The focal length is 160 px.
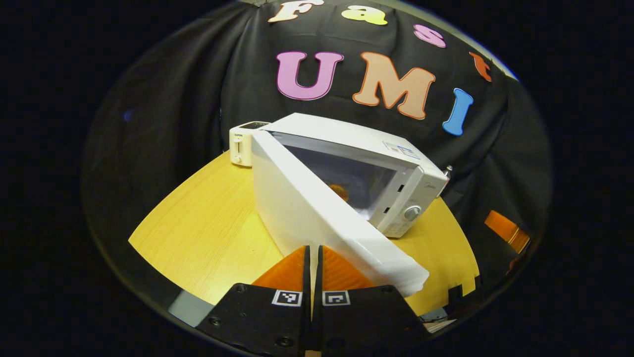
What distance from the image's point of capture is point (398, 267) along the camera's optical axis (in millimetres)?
90

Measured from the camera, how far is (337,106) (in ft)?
2.055

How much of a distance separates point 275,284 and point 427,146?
0.858 m

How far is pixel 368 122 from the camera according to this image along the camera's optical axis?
0.640 metres

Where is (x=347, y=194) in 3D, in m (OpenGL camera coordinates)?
(0.086, -0.039, -0.428)

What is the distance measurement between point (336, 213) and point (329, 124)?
324 millimetres

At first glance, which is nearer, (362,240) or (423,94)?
(362,240)

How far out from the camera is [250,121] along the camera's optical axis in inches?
28.39

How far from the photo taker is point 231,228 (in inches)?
13.05

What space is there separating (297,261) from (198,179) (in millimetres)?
533

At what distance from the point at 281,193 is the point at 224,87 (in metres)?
0.825

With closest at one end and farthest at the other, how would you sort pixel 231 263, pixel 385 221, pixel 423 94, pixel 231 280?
pixel 231 280 < pixel 231 263 < pixel 385 221 < pixel 423 94

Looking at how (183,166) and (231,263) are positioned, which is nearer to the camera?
(231,263)

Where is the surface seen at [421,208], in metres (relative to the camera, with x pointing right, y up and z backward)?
(0.248, -0.072, -0.310)

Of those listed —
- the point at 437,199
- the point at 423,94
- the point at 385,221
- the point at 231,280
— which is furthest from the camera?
the point at 437,199

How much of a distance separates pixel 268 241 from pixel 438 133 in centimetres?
87.5

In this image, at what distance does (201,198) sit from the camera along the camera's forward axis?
0.386m

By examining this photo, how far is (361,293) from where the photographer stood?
6.4 centimetres

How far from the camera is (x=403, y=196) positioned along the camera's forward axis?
1.035ft

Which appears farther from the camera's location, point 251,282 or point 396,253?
point 251,282

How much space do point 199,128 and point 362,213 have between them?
0.837 m

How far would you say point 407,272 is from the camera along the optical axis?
0.085 metres

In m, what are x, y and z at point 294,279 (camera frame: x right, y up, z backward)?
(-0.014, -0.074, -0.086)
